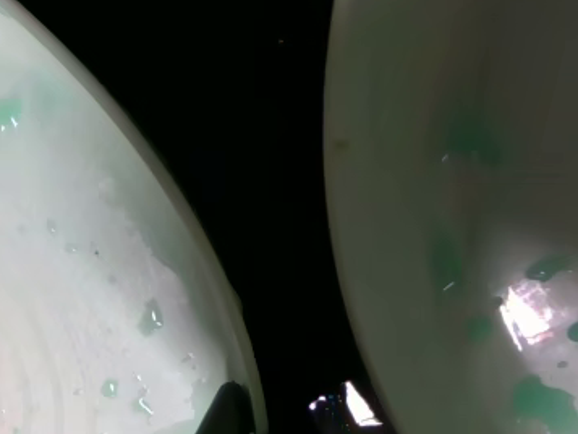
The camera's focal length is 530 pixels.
The photo places the spot at <122, 319> at a depth of 0.097 metres.
Relative to the camera, the spot at <144, 357> sits at a depth of 0.099 metres.
Between the spot at <402, 63> and the spot at <162, 412>, the more distant from the lens is the spot at <162, 412>.
